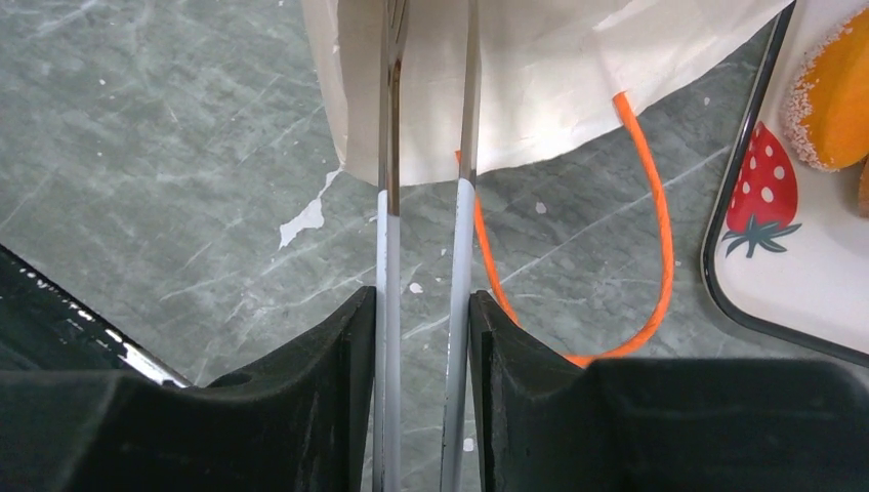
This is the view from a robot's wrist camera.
How far am I from the tray at 786,245, measured at the fingertips? Tell me briefly.
Estimated at 0.271 meters.
Find the left/right offset of the orange loaf at 828,97 relative to the tips of the gripper. Tell me briefly.
For the orange loaf at 828,97: 0.220 meters to the right.
how far forward must the claw go to be level with the orange loaf at 828,97
Answer in a sentence.
It's 0.139 meters.
